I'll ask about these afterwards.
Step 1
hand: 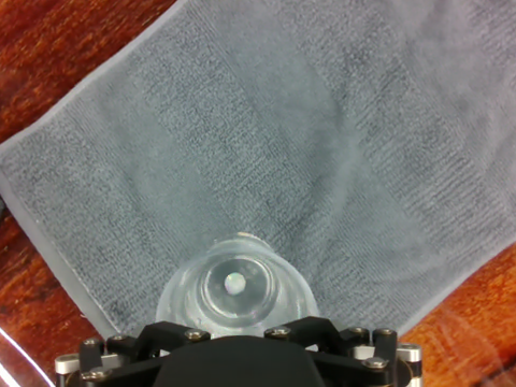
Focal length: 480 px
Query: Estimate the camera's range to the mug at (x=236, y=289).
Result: Around 14.6 in.
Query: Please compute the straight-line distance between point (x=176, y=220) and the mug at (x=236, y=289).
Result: Around 3.0 in.
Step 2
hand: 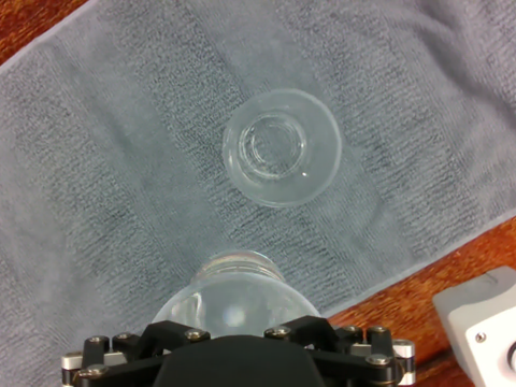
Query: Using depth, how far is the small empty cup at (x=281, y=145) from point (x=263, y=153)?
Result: Around 0.6 in.
